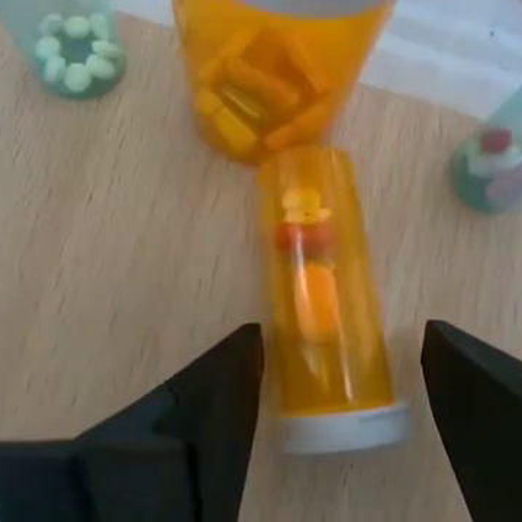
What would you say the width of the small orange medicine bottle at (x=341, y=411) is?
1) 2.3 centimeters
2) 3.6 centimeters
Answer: 1)
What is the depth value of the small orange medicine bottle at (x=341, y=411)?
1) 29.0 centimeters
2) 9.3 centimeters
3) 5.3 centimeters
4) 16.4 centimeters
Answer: 2)
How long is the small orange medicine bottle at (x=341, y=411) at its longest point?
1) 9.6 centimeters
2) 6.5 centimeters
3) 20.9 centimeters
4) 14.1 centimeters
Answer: 2)
